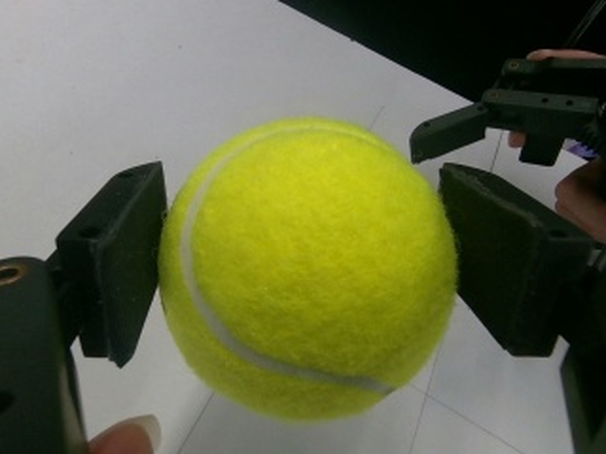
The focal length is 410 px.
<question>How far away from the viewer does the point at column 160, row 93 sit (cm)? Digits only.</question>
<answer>26.7</answer>
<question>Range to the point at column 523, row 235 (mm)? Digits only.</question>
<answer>81</answer>
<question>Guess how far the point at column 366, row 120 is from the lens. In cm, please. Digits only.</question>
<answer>31.2</answer>
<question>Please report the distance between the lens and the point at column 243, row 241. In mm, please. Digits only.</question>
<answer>61</answer>
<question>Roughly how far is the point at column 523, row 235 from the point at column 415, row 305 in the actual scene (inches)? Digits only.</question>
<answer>1.2</answer>
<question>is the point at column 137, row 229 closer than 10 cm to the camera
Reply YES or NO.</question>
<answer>YES</answer>
